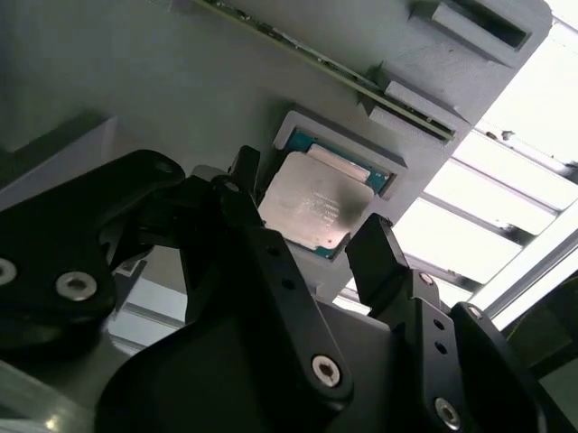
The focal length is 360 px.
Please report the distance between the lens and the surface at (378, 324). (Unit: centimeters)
9.2 centimeters.

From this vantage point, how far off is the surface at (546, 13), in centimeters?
12.5 centimeters.

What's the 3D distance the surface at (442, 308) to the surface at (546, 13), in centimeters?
11.1 centimeters.

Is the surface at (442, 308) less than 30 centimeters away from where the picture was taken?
Yep.

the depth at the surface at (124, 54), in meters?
0.145 meters.

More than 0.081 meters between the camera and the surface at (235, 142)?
Yep.

